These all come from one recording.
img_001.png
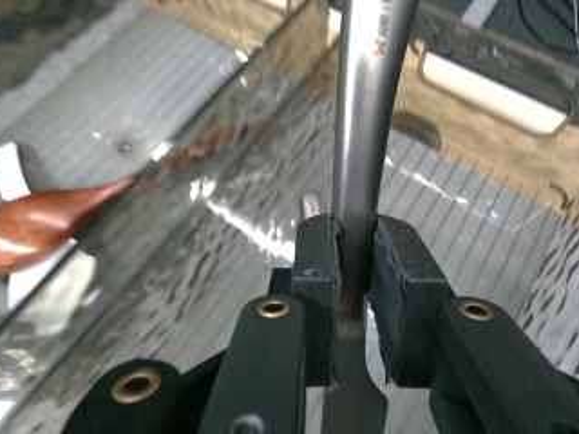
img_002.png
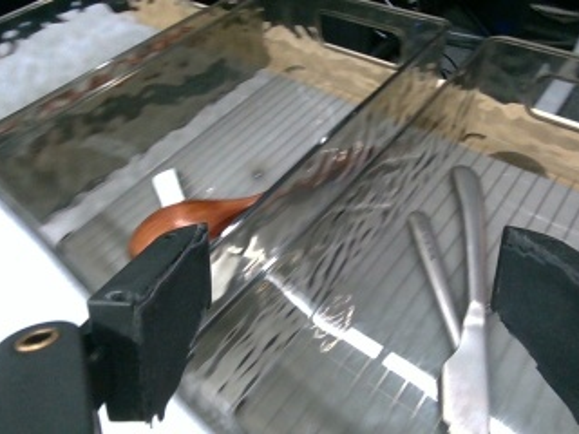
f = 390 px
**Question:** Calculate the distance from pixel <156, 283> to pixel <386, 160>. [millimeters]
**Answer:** 159 millimetres.

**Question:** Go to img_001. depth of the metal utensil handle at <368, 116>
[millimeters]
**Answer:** 83 millimetres.

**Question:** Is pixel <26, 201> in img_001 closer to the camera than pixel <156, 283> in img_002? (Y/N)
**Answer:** N.

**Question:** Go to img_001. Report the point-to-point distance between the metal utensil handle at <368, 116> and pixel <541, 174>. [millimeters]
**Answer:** 199 millimetres.

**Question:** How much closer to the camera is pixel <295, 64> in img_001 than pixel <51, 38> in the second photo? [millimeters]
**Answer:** 167 millimetres.

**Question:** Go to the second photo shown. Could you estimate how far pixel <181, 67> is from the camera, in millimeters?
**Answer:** 314 millimetres.

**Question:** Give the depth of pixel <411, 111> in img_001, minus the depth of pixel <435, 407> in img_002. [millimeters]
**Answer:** 70 millimetres.

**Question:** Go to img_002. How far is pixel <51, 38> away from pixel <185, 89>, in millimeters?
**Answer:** 171 millimetres.

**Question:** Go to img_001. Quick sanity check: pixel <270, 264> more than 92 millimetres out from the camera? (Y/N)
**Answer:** Y.

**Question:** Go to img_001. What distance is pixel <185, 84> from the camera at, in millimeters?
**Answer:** 274 millimetres.

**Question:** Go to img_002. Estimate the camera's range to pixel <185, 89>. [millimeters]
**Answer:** 325 millimetres.

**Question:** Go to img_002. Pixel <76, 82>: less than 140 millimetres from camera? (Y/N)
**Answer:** N.

